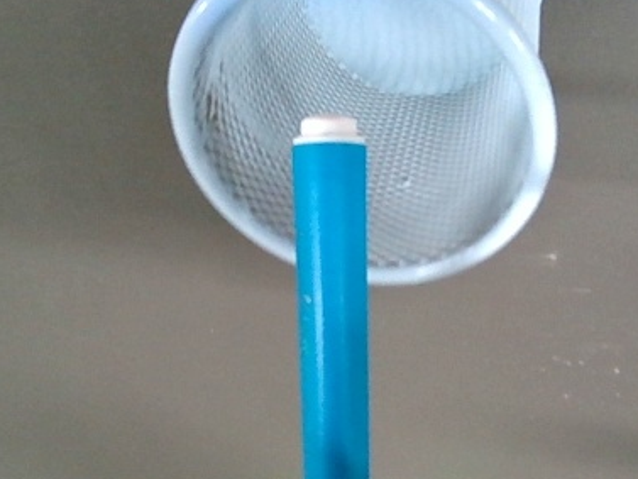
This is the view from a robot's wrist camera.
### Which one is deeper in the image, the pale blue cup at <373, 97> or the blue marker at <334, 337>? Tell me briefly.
The pale blue cup lies farther out.

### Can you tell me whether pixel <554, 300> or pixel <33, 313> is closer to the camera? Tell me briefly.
Pixel <554, 300> is closest.

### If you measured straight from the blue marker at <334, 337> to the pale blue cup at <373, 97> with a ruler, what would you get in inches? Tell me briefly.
5.1 in or so.

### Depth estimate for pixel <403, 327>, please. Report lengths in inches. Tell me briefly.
That's 13.5 in.

